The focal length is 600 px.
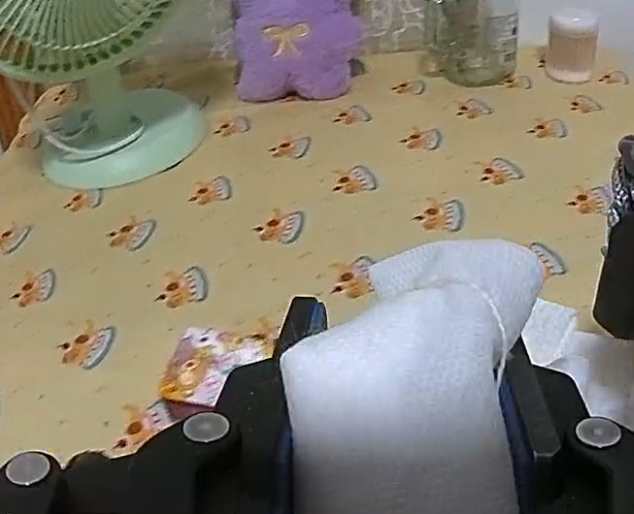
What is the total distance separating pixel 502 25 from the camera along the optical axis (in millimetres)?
561

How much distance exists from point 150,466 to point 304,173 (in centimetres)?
43.1

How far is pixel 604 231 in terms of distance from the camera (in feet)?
1.292

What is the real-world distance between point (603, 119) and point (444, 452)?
0.532m

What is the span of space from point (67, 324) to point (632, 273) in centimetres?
35.7

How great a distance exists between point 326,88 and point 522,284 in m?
0.517

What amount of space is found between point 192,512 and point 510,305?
67mm

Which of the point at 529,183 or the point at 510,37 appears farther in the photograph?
the point at 510,37

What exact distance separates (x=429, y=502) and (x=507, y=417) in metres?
0.018

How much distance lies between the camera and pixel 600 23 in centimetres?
66.6

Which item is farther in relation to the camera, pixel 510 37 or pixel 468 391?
pixel 510 37

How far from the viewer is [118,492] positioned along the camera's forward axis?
7.9 centimetres

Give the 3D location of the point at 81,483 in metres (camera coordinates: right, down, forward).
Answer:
(-0.035, 0.034, 0.080)

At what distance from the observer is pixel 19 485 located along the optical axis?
72mm

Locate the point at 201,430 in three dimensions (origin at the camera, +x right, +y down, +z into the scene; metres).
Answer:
(-0.017, 0.026, 0.085)

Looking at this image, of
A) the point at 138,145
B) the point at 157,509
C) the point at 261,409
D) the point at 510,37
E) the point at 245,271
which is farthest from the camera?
the point at 510,37

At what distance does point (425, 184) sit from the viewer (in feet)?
1.532

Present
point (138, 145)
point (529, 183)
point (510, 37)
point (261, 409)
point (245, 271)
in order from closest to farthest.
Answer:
point (261, 409) → point (245, 271) → point (529, 183) → point (138, 145) → point (510, 37)

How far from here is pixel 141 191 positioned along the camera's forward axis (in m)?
0.500

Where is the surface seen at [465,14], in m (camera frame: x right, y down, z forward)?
(0.148, -0.245, 0.557)

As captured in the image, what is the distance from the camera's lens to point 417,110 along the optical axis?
0.568 m

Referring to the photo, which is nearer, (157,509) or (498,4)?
(157,509)

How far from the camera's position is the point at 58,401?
32.8 centimetres
